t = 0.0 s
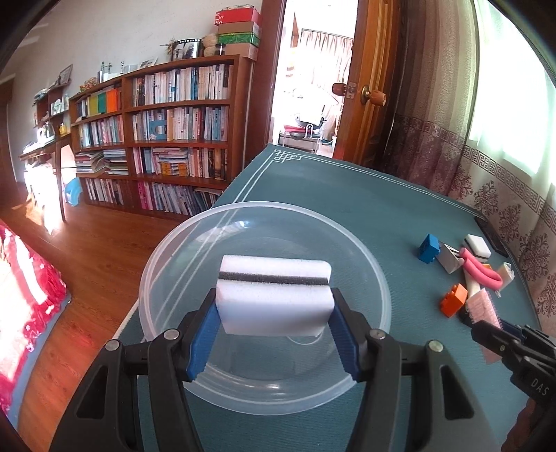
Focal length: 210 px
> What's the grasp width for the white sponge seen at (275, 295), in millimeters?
Roughly 58 mm
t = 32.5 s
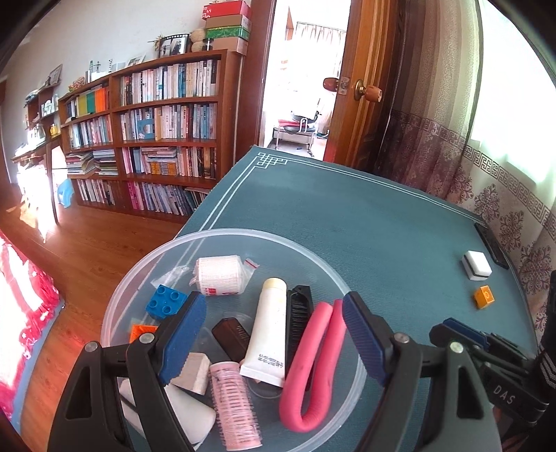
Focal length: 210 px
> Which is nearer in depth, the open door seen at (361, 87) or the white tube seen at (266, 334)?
The white tube
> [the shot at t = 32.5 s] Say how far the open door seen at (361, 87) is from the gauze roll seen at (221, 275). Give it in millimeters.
Roughly 624 mm
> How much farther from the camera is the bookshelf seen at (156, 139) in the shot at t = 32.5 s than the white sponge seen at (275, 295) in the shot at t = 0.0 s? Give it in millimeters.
954 mm
